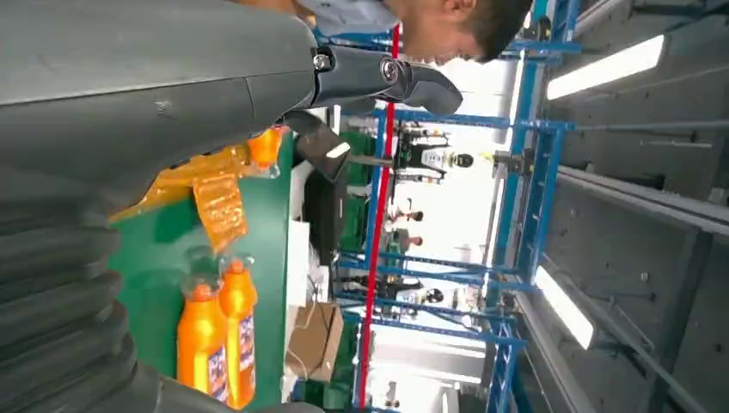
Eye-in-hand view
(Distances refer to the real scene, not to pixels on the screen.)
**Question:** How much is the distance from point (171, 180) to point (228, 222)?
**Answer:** Around 14.5 cm.

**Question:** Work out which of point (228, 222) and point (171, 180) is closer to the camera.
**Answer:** Going with point (171, 180).

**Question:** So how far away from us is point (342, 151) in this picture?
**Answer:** About 110.6 cm.

